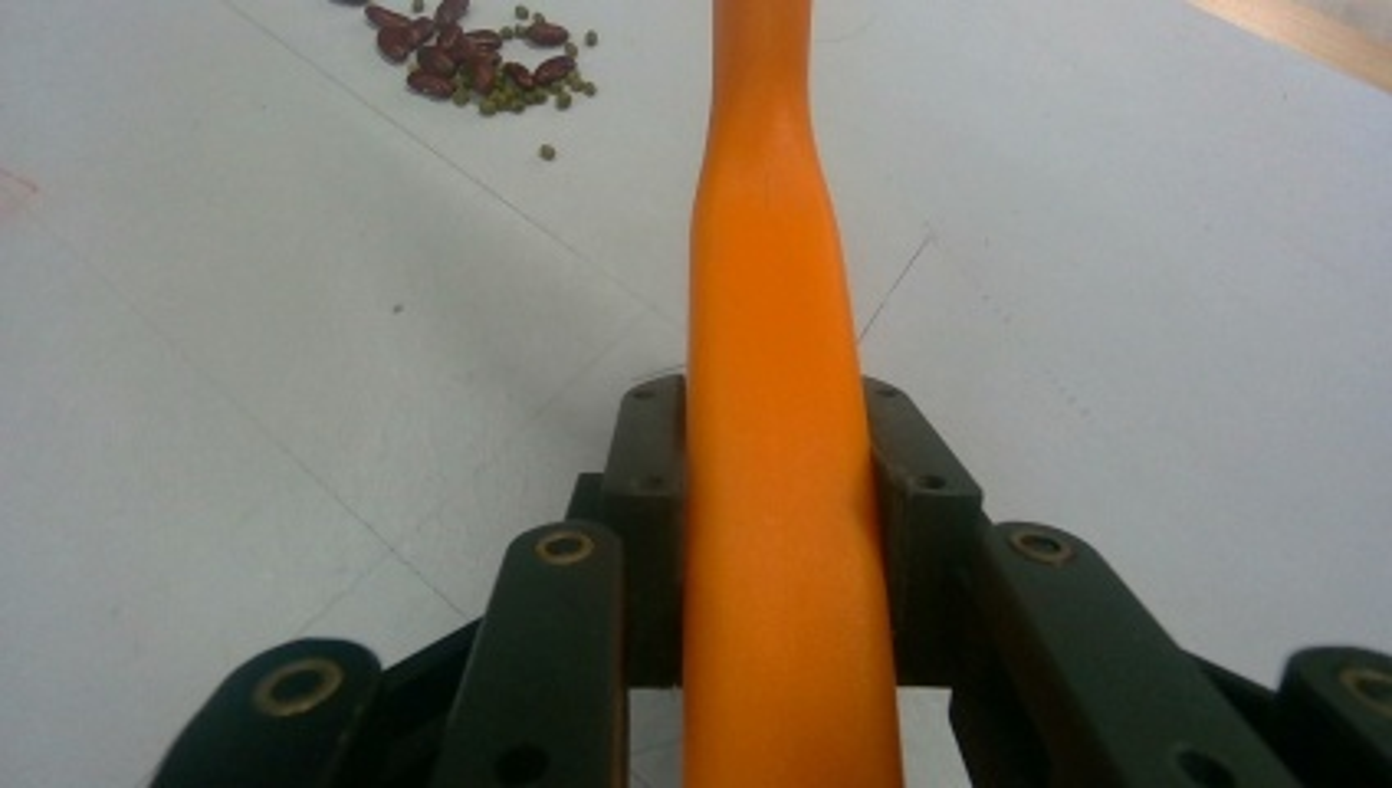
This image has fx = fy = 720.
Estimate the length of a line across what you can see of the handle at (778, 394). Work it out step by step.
Physical size ≈ 2.2 cm
Opposite edges: (687, 394), (861, 394)
Size in the image = 861 − 687 = 174 px
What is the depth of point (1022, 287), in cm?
22.6
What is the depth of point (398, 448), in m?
0.174
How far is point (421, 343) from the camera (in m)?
0.189
